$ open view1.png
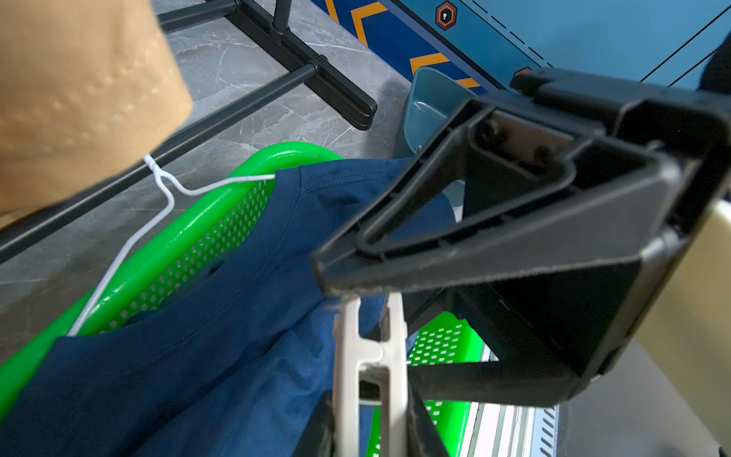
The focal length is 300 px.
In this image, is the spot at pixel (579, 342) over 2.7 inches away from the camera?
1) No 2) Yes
2)
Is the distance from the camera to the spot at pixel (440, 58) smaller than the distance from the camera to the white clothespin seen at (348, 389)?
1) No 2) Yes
1)
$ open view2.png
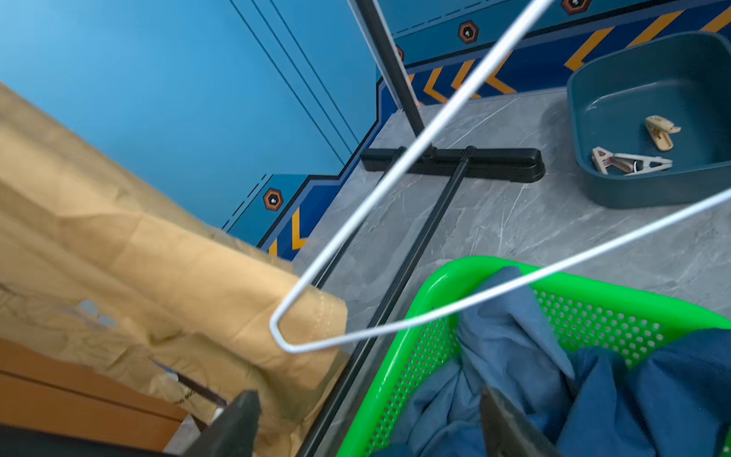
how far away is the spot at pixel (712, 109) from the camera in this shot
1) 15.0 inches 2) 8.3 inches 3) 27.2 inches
1)
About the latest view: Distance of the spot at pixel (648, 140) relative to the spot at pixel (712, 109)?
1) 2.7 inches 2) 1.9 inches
1)
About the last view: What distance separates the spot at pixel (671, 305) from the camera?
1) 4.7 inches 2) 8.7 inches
2)
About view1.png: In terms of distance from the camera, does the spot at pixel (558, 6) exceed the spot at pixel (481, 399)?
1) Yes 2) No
1)
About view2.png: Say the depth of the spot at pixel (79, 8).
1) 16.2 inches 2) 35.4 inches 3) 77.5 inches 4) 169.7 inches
1)
